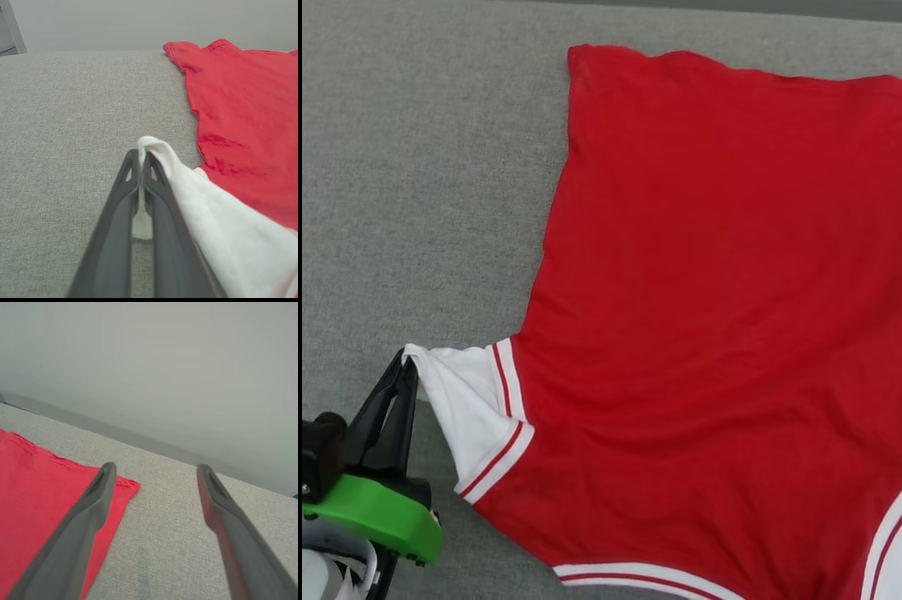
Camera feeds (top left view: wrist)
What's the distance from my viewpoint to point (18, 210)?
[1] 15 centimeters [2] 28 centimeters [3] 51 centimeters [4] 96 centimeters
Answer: [1]
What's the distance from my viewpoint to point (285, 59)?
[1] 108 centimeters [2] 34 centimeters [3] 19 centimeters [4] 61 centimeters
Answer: [2]
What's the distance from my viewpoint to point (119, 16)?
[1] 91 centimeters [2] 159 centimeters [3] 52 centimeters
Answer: [3]
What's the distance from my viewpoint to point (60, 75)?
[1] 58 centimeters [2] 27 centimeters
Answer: [2]
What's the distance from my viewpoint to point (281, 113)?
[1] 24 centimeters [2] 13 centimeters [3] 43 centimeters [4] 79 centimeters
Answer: [1]
